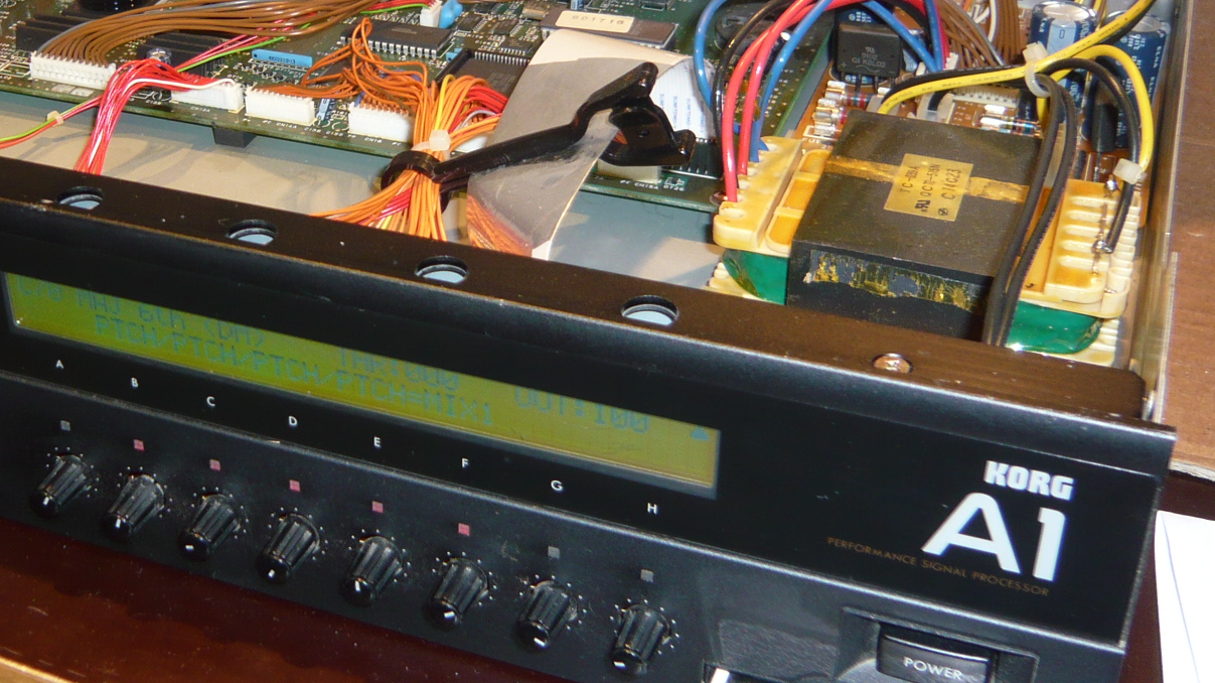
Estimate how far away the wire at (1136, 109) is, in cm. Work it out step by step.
Edge pixels: (1090, 38), (1136, 183)
Real span: about 3.6 cm
Span in the image = sqrt((1136 - 1090)^2 + (183 - 38)^2) = 152 px
Focal length: about 1670 px
Distance from the camera = focal length * real span / span in the image = 1670 * 3.6 / 152 = 39.6 cm
